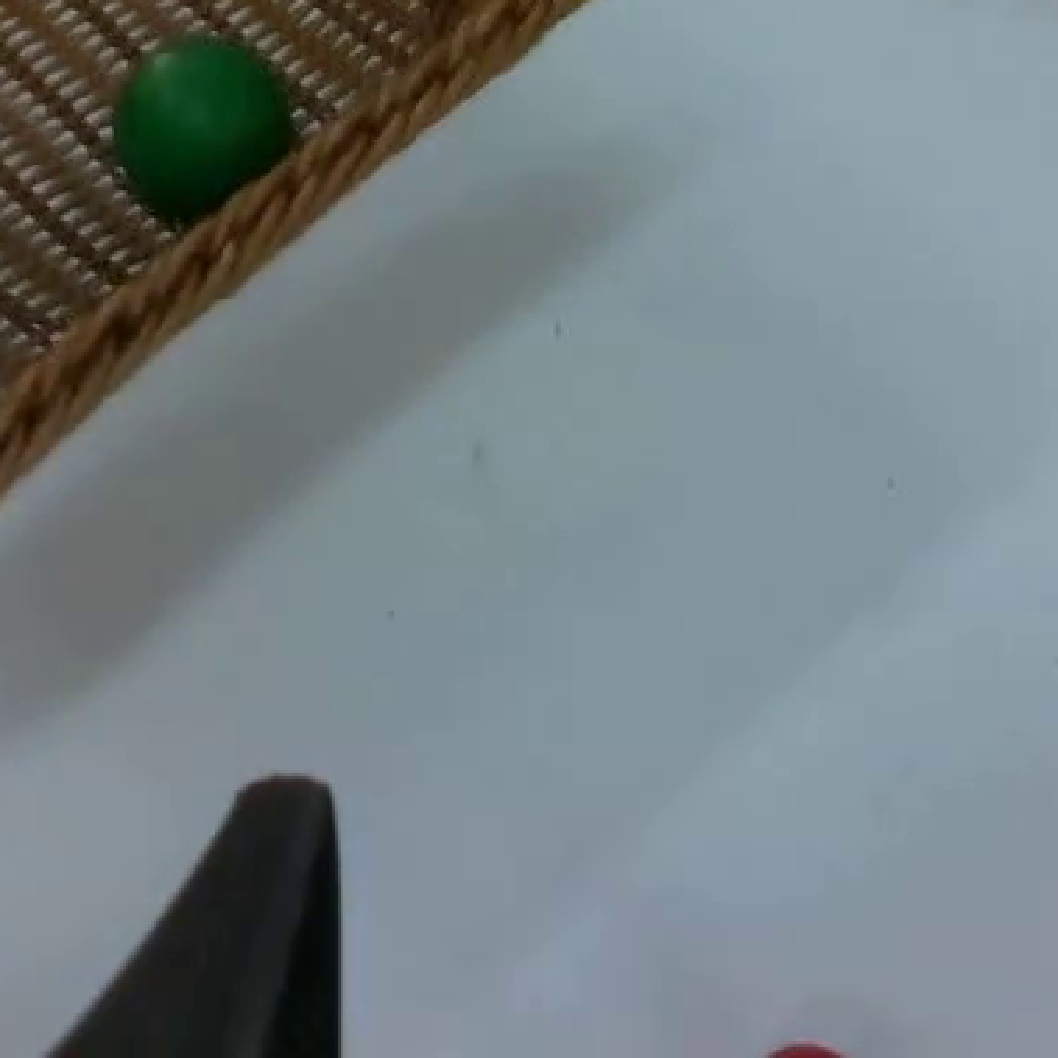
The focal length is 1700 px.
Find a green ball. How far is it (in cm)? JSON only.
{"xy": [202, 127], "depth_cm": 43.2}
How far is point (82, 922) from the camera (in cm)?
47.1
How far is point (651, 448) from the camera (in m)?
0.56
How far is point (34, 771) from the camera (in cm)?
49.7
